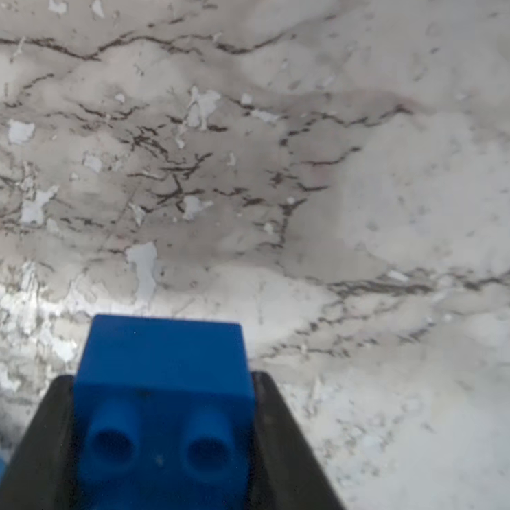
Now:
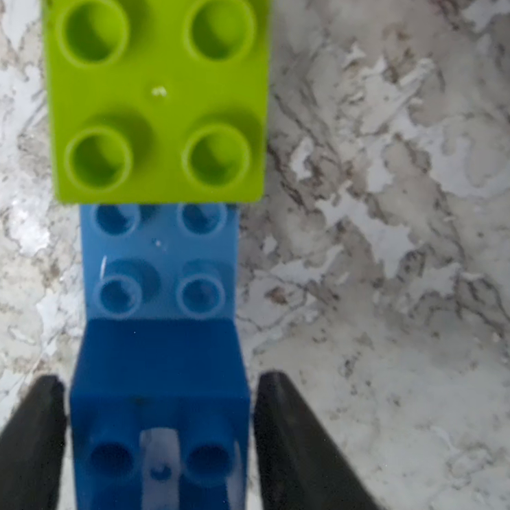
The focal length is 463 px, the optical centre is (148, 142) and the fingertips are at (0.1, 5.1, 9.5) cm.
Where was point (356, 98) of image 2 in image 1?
[5, 318]
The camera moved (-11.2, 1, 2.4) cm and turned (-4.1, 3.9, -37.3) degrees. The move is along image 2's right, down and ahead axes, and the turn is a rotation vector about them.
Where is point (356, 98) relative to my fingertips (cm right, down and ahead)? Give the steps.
Same point in image 1: (5, 318)
Lens distortion: small
Corrected for the turn = (5, 318) rotated by (4.1, -3.9, 37.3) degrees = (-95, 155)
Parallax in x = -95 - 356 = -451 px
Pixels from centre = -95 - 148 = -243 px
Depth = (focal length * move right - pixels from centre * move ahead) / parallax = (463 * (-11.2) - (-243) * 2.4) / (-451) = (-5185.6 - (-583.2)) / (-451) = -4602.4 / (-451) = 10.2 cm
Right of the camera = (x - centre x) * depth / focal length = (356 - 148) * 10.2 / 463 = 4.6 cm
Down from the camera = (y - centre y) * depth / focal length = (98 - 142) * 10.2 / 463 = -1.0 cm
From the fingertips = (right, down, depth) - fingertips = (4.6, -1.0, 10.2) - (0.1, 5.1, 9.5) = (4.5, -6.1, 0.7) cm
Between the fingers? no
